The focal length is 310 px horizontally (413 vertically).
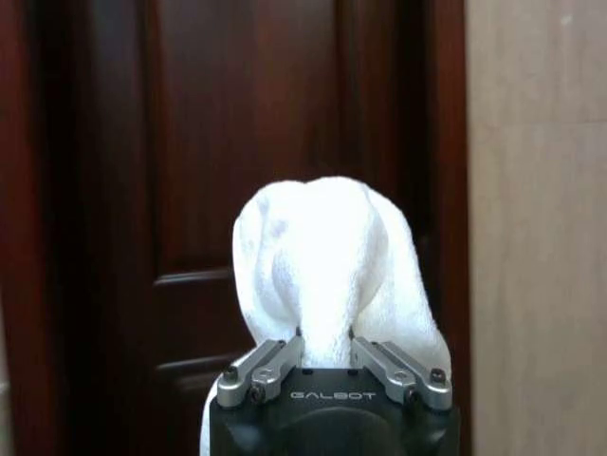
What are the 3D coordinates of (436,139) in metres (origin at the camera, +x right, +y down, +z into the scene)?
(0.263, -0.139, 0.618)

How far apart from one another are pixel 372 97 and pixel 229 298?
447 millimetres

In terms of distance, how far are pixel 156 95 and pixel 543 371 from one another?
2.955 ft

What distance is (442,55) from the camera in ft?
1.950

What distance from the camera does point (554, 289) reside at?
2.126 feet

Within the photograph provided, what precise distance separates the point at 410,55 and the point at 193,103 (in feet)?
1.503

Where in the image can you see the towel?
[322, 256]

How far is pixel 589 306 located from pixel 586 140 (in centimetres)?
26.6

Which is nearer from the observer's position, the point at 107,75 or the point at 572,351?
the point at 107,75

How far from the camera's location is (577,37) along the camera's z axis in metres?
0.621

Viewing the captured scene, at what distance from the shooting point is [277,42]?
2.106 ft

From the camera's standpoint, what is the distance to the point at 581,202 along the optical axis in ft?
2.115

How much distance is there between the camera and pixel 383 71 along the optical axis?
665mm

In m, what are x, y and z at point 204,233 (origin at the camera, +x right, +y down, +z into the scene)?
(-0.210, 0.003, 0.641)

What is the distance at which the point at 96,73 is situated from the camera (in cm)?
55.1

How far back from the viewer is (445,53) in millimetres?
592
